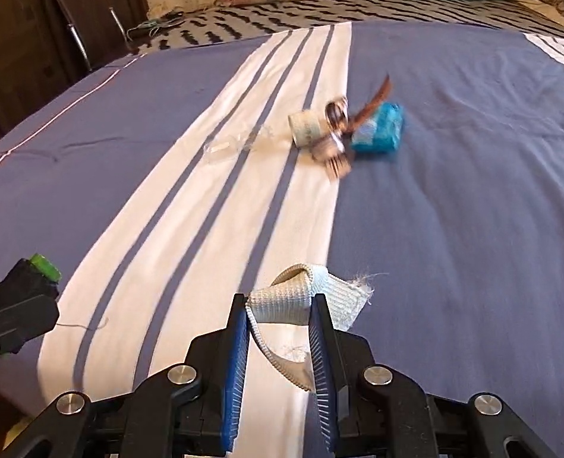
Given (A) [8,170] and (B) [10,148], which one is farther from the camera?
(B) [10,148]

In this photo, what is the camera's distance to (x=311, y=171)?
324 mm

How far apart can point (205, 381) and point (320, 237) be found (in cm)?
18.1

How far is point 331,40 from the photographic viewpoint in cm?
69.0

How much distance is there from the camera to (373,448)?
68 mm

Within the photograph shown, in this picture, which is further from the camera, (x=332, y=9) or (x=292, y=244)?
(x=332, y=9)

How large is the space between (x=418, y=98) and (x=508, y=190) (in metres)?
0.205

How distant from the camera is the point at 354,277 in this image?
22.3 cm

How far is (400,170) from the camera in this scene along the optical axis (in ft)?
0.992

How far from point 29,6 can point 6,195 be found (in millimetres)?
1376

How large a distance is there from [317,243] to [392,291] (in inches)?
2.53

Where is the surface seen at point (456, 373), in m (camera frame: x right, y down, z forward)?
(0.092, 0.077, 0.167)

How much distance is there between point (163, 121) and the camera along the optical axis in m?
0.488

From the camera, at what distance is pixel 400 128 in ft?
1.127

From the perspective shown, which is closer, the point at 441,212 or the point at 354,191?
the point at 441,212

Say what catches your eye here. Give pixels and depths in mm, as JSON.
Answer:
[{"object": "limp bandage strip", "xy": [306, 293], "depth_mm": 118}]

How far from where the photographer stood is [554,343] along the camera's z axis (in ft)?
0.523

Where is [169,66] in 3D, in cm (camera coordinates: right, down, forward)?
(-25.6, -36.7, 74.7)
